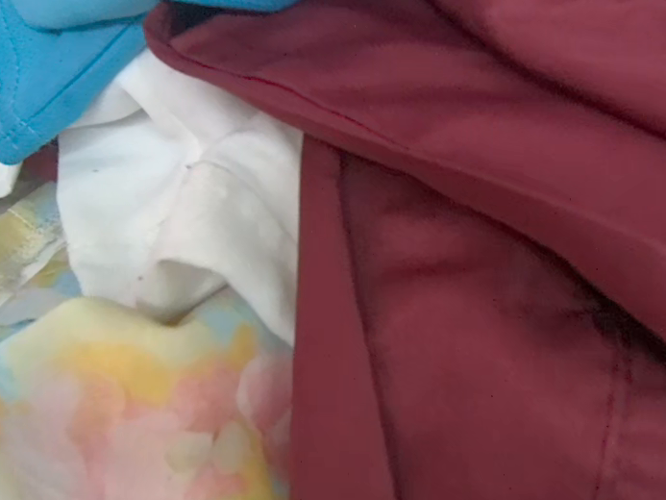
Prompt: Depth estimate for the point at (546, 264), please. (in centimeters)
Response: Around 10 centimeters.

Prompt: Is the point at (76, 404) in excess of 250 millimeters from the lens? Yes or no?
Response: No.

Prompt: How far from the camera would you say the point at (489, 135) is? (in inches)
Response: About 4 inches.

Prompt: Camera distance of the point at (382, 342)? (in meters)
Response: Looks like 0.11 meters.

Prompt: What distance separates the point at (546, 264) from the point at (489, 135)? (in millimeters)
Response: approx 24 millimeters

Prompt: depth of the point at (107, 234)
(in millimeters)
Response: Looks like 183 millimeters.

